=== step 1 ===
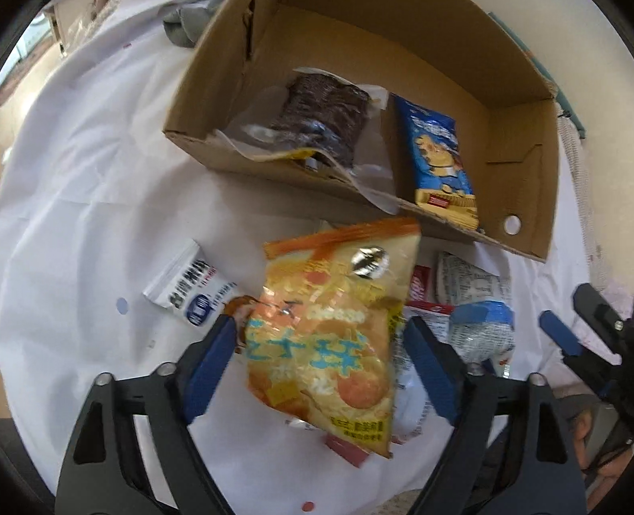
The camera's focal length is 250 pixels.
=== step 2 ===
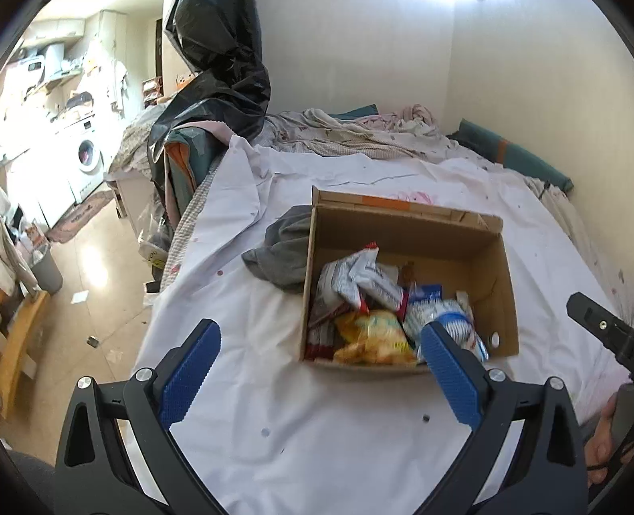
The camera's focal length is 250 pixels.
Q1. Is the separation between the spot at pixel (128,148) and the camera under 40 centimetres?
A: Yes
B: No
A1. B: No

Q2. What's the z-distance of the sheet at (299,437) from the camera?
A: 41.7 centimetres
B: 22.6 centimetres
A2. B: 22.6 centimetres

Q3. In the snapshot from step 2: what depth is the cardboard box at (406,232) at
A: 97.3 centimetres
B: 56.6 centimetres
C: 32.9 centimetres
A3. C: 32.9 centimetres

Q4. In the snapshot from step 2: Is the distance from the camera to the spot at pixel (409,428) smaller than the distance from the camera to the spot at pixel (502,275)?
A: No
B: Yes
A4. B: Yes

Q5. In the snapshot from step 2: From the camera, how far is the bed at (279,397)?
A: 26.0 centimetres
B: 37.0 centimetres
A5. A: 26.0 centimetres

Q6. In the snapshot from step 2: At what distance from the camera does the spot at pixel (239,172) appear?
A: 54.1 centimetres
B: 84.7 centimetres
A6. A: 54.1 centimetres

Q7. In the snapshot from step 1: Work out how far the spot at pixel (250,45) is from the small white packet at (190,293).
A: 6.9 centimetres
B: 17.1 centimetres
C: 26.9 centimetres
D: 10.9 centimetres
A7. B: 17.1 centimetres

